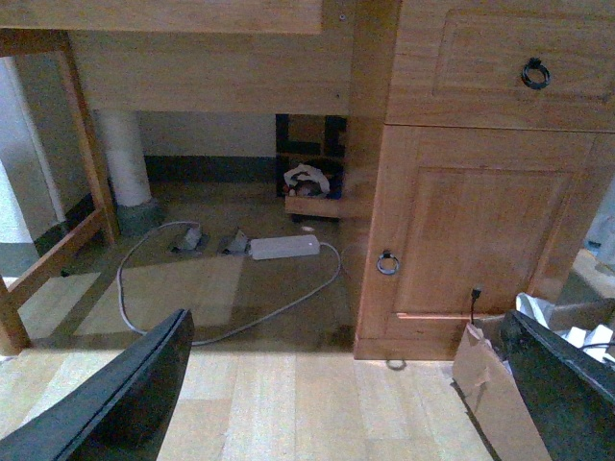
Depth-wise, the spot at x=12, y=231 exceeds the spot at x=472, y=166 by 367 mm.
